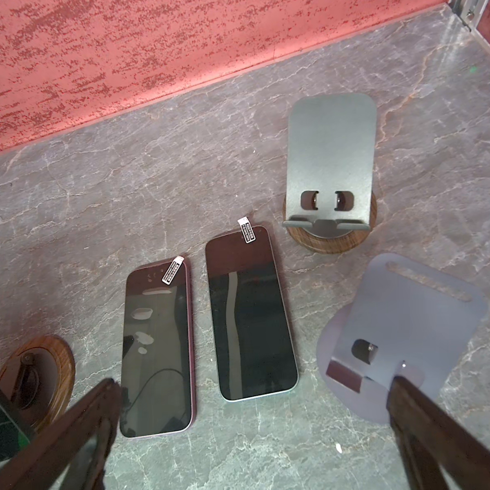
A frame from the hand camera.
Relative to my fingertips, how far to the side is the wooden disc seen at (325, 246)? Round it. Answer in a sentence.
Seen from the wrist camera, the wooden disc seen at (325, 246) is offset from the fingertips by 8 cm right.
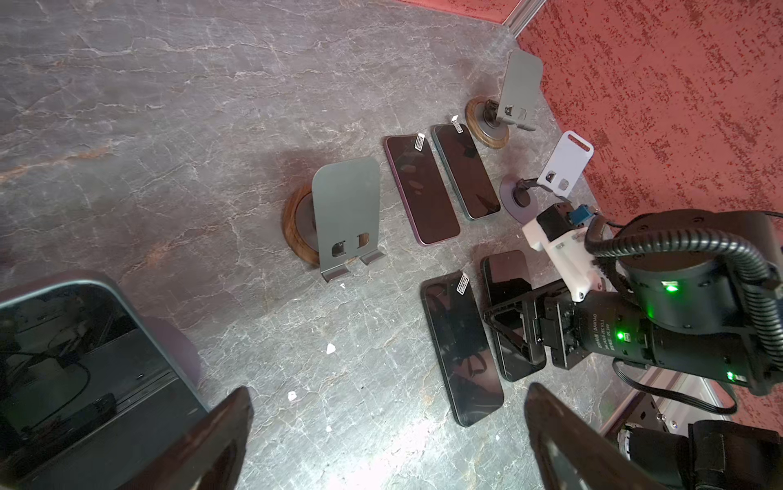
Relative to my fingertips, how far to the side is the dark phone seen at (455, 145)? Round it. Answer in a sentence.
Seen from the wrist camera, the dark phone seen at (455, 145) is offset from the fingertips by 11 cm right.
